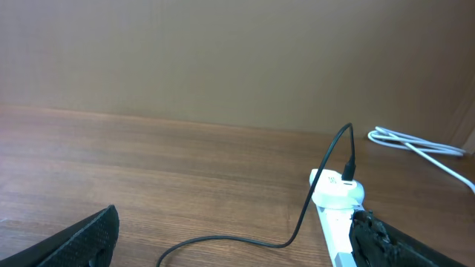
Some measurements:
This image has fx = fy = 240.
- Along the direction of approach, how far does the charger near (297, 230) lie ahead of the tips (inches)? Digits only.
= 7
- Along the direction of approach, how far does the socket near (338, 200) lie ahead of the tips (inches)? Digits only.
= 8
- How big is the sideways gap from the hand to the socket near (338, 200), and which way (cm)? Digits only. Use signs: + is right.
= 14
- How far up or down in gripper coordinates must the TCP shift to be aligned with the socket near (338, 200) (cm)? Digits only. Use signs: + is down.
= 15
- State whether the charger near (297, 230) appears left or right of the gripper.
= right
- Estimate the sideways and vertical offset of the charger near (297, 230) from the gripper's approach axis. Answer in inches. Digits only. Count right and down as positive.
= [3, 7]
